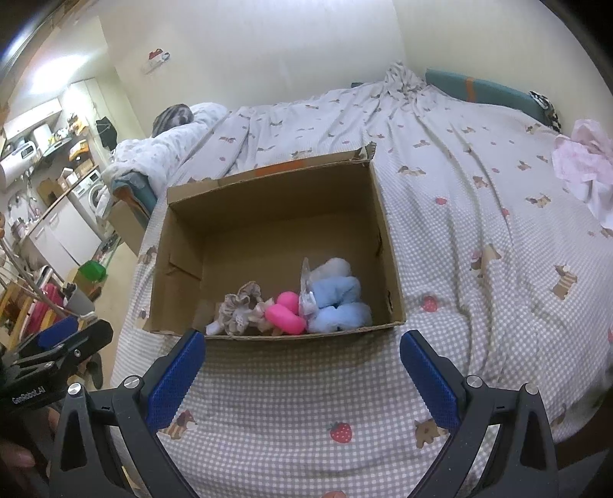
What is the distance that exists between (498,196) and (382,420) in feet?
1.409

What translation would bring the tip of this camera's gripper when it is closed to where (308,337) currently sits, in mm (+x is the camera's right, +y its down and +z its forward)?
(2, 26, 71)

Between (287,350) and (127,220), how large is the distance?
35.70 inches

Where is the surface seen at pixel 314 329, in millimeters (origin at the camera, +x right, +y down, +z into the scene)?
(10, 69, 246)

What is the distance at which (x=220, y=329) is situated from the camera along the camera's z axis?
0.957ft

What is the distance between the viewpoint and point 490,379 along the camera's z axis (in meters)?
0.168

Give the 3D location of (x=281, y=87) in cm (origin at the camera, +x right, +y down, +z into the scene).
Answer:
(-16.6, -124.7, 130.2)

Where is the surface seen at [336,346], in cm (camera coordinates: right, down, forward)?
(3.5, 9.0, 25.0)

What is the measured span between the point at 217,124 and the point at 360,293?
3.573 feet

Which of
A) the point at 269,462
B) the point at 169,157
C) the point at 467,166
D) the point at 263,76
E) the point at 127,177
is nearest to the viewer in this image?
the point at 269,462

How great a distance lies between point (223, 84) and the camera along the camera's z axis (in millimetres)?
1216

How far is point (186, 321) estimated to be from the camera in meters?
0.306

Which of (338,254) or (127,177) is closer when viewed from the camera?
(338,254)

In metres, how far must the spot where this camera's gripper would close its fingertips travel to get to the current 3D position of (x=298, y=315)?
0.130

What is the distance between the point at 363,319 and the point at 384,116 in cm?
92.5

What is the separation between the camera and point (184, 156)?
0.730 meters

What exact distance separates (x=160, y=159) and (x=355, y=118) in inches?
31.09

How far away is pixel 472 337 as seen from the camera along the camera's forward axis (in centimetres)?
19.9

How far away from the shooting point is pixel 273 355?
0.261 meters

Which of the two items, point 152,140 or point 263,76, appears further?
point 263,76

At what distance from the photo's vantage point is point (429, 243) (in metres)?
0.318

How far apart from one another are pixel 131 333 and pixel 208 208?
0.938 ft

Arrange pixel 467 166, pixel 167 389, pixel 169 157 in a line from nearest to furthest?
pixel 167 389, pixel 467 166, pixel 169 157

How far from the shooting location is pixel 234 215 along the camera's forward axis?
0.339 m

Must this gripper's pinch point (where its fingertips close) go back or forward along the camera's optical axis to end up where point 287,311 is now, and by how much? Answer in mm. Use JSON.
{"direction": "forward", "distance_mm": 126}

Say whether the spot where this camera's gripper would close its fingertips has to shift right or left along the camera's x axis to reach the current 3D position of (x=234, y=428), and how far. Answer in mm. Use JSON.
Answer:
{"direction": "left", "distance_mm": 82}

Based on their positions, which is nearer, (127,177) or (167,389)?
(167,389)
